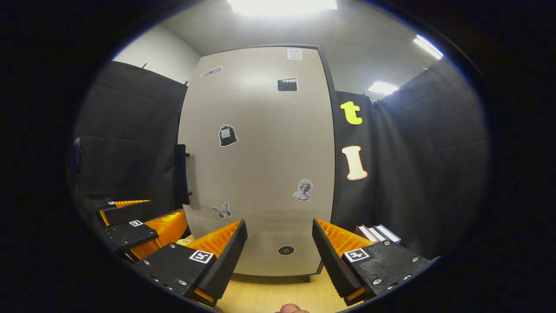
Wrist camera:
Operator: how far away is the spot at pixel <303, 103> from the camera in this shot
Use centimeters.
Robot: about 22.9 cm
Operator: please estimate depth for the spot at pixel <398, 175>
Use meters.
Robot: about 0.721 m
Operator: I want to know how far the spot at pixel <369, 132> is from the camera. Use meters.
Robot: about 1.007 m
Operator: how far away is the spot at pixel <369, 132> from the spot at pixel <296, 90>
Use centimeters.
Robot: about 109.1 cm
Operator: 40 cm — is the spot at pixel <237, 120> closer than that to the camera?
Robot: yes
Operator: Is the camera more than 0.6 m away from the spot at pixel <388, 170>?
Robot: yes
